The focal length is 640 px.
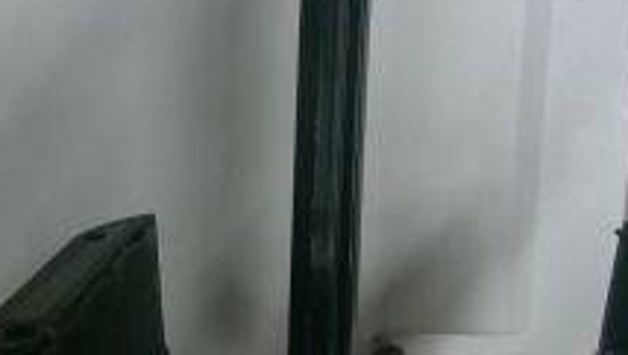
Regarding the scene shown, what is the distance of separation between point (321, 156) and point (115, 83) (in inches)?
2.55

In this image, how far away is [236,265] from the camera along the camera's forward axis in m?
0.133

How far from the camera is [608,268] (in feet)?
0.453

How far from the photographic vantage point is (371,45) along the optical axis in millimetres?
133

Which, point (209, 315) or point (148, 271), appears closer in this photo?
point (148, 271)

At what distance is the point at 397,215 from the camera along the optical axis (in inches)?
5.27

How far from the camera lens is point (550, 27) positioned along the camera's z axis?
13.7 cm

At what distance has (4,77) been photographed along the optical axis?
13.3 cm

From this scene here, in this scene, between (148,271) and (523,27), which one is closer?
(148,271)

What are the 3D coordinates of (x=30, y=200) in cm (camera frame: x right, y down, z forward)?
(-5.7, 0.5, 12.9)

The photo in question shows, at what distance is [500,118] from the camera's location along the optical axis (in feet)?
0.445

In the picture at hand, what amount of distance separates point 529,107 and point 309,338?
3.02 inches

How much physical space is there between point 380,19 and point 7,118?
0.259 ft

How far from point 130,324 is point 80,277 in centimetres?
1.2

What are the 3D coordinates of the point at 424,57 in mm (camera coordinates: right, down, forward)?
(23, -25, 134)

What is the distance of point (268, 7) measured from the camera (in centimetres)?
13.5

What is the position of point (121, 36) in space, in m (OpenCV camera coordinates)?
(-0.039, -0.028, 0.134)

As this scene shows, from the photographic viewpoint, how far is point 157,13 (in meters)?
0.134

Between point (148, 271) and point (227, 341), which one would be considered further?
point (227, 341)

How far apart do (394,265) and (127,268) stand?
64 mm

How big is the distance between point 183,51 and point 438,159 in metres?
0.057
